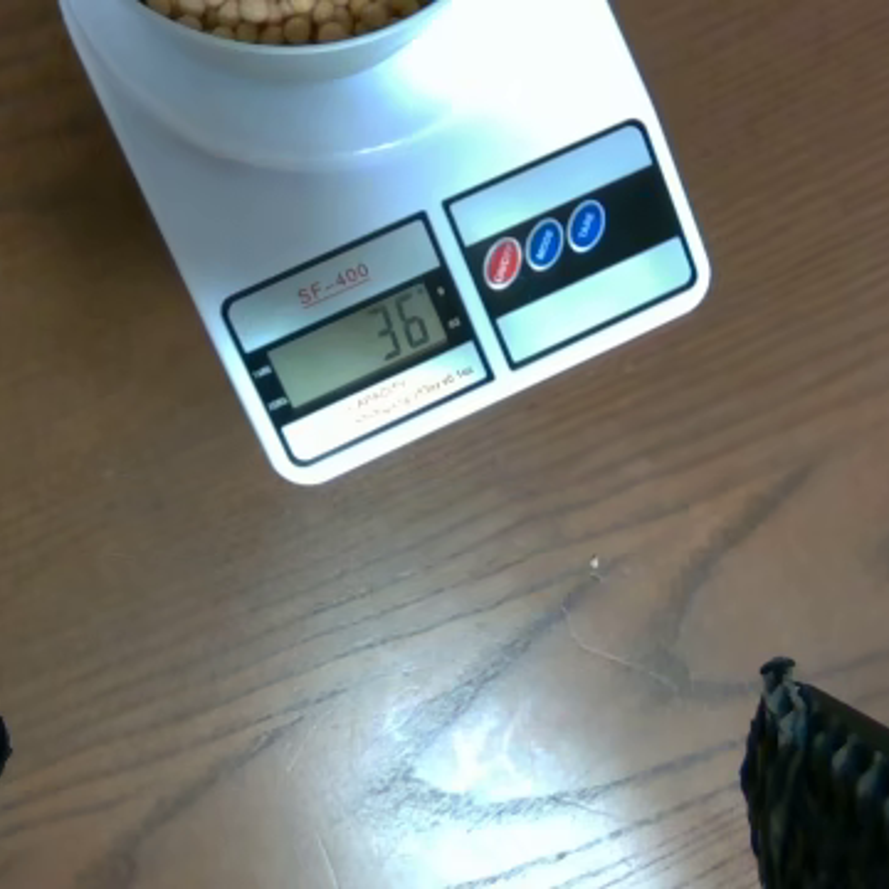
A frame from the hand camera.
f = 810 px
Under 3 inches from my fingertips to the TARE button at [588, 221]?
=> no
Does the scale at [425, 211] sit on the left-hand side of the gripper in this picture?
=> no
Vertical offset of the scale w.r.t. gripper axis, end-effector frame. I need it in inches.
=> 1.2 inches up
Give the depth of the scale relative to the camera. I need it in inches.
=> 9.4 inches
